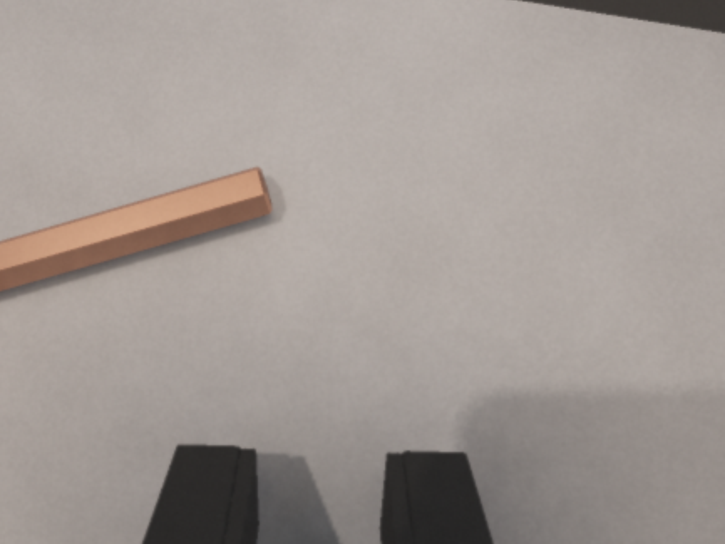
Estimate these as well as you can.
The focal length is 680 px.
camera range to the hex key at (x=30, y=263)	99 mm
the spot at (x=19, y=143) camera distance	110 mm
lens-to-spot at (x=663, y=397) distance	100 mm
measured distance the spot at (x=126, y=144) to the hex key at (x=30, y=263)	25 mm
